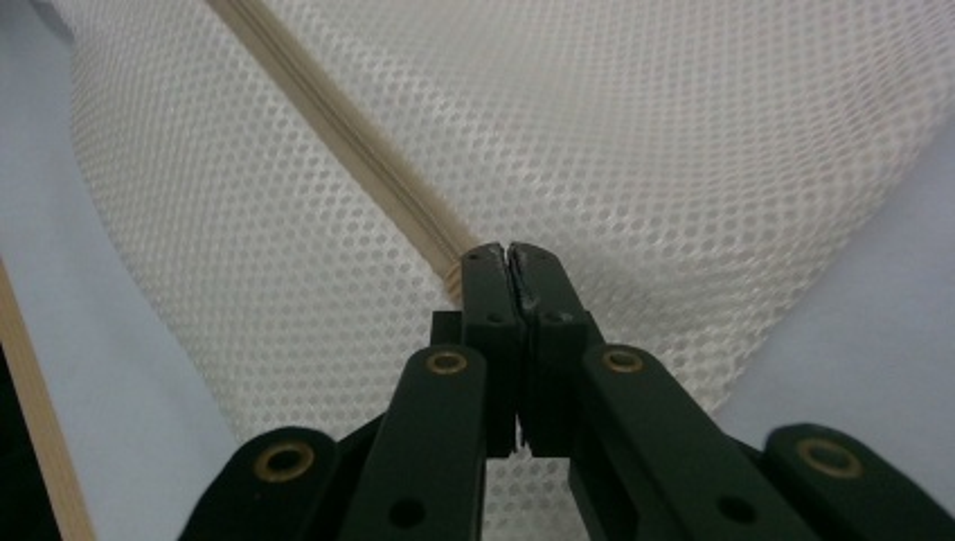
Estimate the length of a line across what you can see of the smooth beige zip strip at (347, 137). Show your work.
Real size: about 1.2 cm
Edge pixels: (331, 151), (366, 122)
Size in the image = sqrt((366 - 331)^2 + (151 - 122)^2) = 45 px
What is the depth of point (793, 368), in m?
0.112
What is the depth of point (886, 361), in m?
0.109
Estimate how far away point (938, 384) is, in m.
0.106
